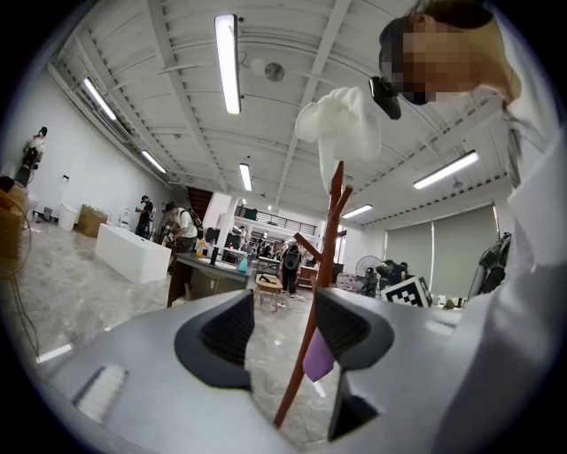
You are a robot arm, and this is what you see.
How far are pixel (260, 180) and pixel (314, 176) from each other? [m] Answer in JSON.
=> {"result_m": 1.53}
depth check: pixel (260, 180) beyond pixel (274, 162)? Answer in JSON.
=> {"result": true}
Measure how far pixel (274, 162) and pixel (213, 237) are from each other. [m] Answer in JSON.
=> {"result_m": 2.99}
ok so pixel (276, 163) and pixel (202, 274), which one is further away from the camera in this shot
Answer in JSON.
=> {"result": "pixel (276, 163)"}
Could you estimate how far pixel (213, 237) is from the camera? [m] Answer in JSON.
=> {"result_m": 3.99}
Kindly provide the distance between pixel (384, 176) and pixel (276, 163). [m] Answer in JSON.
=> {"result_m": 2.23}
